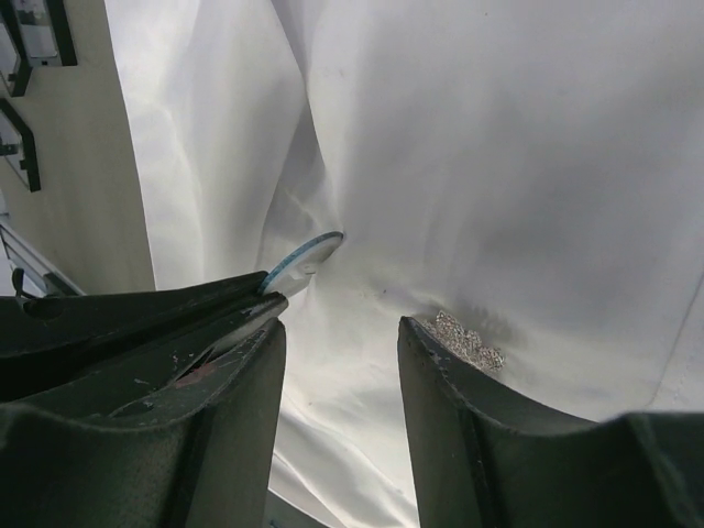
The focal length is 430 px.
depth reading for the surface at column 570, row 216:
120 mm.
the surface at column 570, row 216 to the surface at column 514, row 187 dist:
18 mm.
viewer distance to the surface at column 233, row 296:
156 mm.
farther of the surface at column 242, row 239 and the surface at column 446, row 449:
The surface at column 242, row 239.
dist the surface at column 233, row 296 to the surface at column 446, row 449:
101 mm.
line length the surface at column 242, row 239 to the surface at column 213, row 490:
133 mm.
